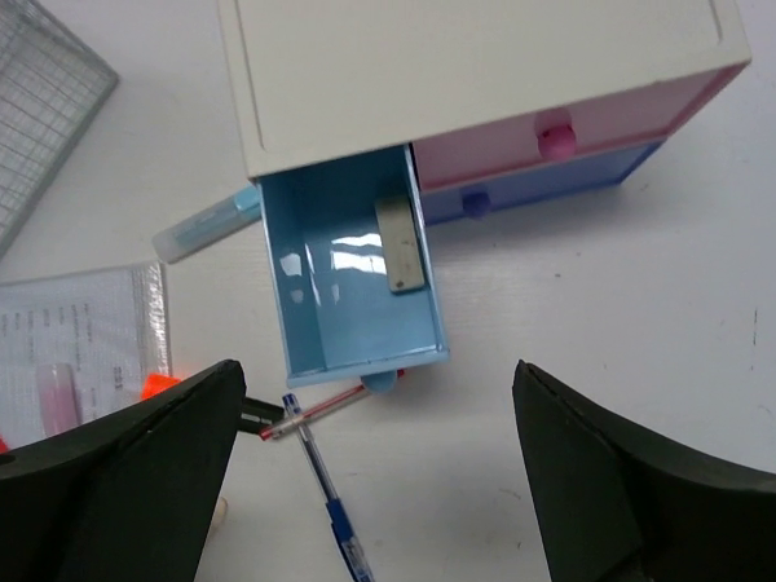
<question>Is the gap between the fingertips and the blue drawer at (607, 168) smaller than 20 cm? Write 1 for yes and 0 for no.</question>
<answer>0</answer>
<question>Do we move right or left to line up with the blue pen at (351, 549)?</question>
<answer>The lateral correction needed for the blue pen at (351, 549) is to the left.</answer>
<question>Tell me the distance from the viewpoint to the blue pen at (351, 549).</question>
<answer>The depth of the blue pen at (351, 549) is 36.5 cm.</answer>
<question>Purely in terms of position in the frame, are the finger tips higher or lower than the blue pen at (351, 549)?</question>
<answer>In the frame, the finger tips appear higher than the blue pen at (351, 549).</answer>
